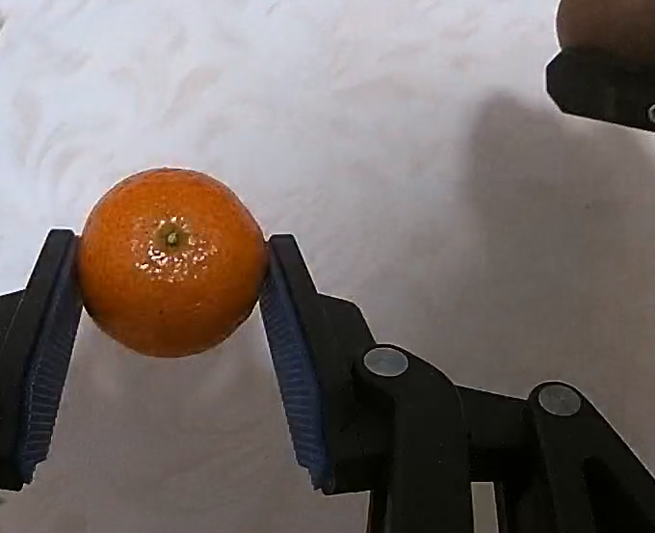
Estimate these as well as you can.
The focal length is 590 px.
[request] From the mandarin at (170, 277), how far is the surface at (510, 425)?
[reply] about 6.0 cm
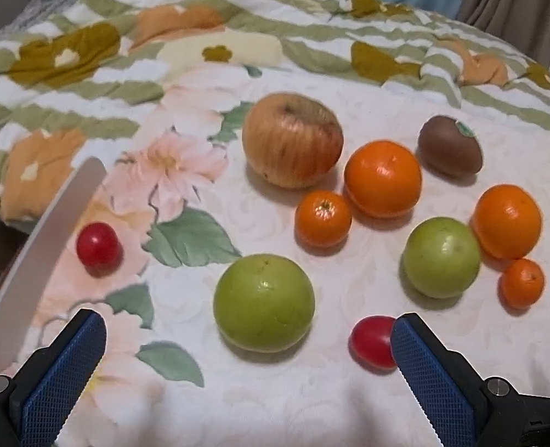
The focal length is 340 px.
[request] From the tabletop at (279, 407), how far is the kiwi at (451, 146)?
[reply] about 23.0 cm
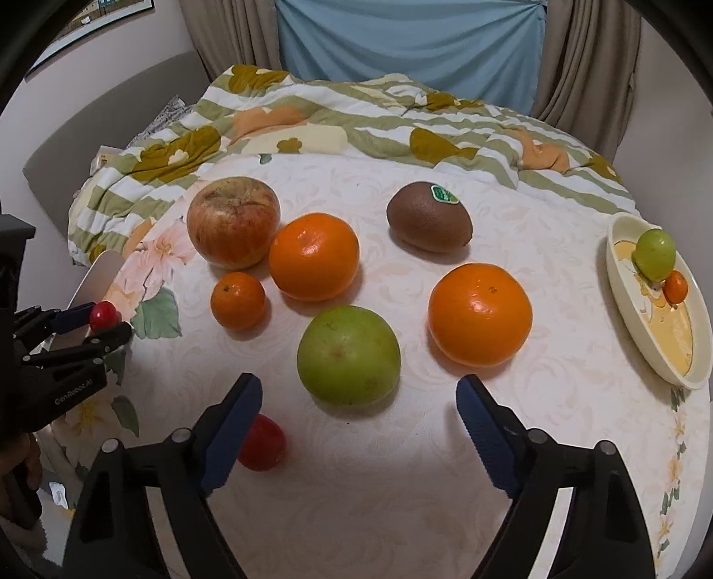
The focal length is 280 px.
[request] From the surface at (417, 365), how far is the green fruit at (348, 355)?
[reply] about 5.8 cm
